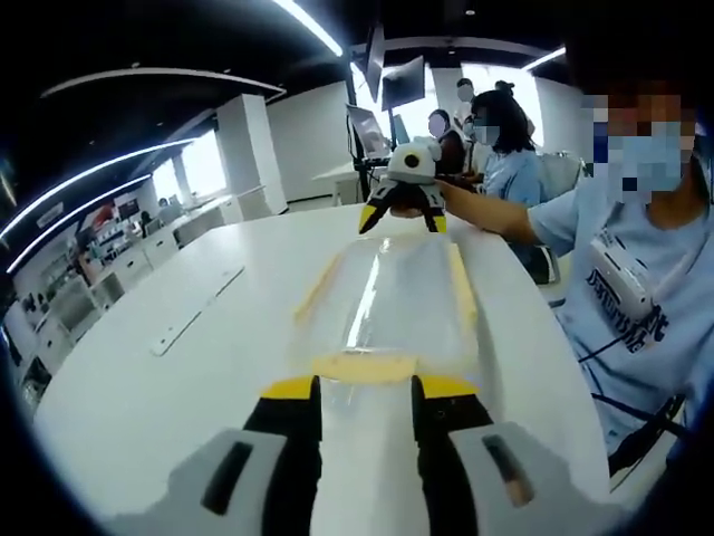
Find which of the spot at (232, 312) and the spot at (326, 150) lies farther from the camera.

spot at (326, 150)

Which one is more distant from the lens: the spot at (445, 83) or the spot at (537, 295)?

spot at (445, 83)

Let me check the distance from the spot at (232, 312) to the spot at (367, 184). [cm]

82.9

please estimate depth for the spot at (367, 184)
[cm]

100.7

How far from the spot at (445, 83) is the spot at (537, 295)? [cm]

498.6

